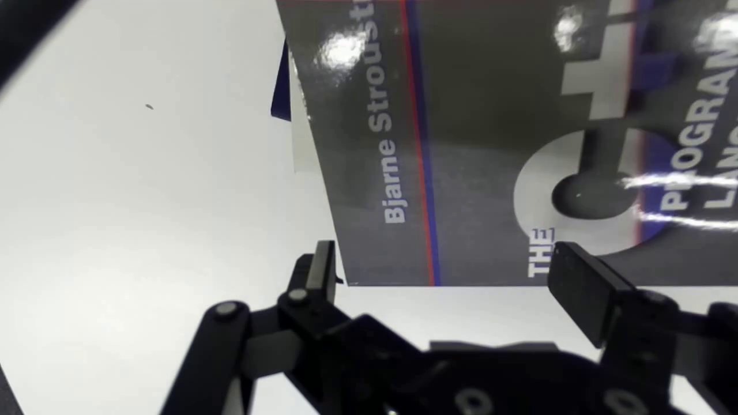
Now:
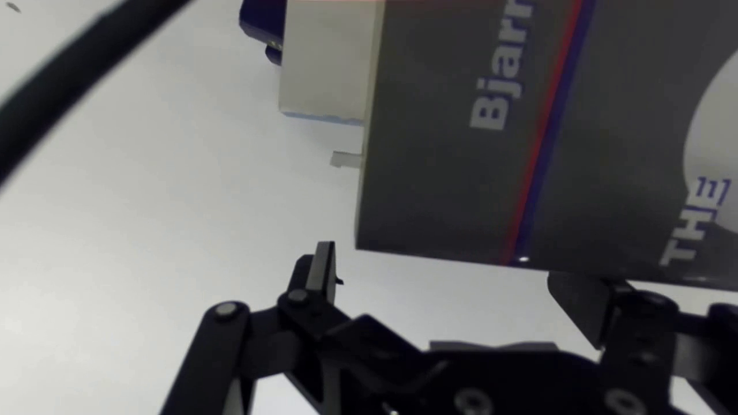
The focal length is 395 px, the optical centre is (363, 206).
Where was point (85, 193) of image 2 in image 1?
[203, 217]
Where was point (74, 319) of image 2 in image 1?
[206, 297]
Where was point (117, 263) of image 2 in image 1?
[227, 261]
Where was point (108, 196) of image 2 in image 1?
[216, 218]
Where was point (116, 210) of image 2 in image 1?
[222, 226]
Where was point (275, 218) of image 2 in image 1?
[320, 225]
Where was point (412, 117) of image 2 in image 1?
[354, 183]
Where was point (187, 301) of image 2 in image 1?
[271, 283]
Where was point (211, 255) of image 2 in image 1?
[282, 252]
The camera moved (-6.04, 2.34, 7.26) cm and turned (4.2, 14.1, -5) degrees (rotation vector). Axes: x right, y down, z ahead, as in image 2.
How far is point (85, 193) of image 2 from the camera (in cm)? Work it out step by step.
Same point in image 1: (203, 217)
Lens distortion: small
With the camera's turn undone = (203, 217) rotated by (-4.2, -14.1, 5) degrees = (72, 229)
Disparity in y = 229 - 193 = 36 px
Pixels from centre = 229 - 206 = 23 px
Depth = (focal length * move down - pixels from centre * move ahead) / disparity = (395 * 2.34 - 23 * 7.26) / 36 = (924.3 - 166.98) / 36 = 757.32 / 36 = 21.0 cm
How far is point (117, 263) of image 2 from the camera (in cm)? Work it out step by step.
Same point in image 1: (227, 261)
Lens distortion: small
With the camera's turn undone = (227, 261) rotated by (-4.2, -14.1, 5) degrees = (96, 282)
Disparity in x = 96 - 117 = -21 px
Pixels from centre = 96 - 363 = -267 px
Depth = (focal length * move right - pixels from centre * move ahead) / disparity = (395 * (-6.04) - (-267) * 7.26) / (-21) = (-2385.8 - (-1938.42)) / (-21) = -447.38 / (-21) = 21.3 cm
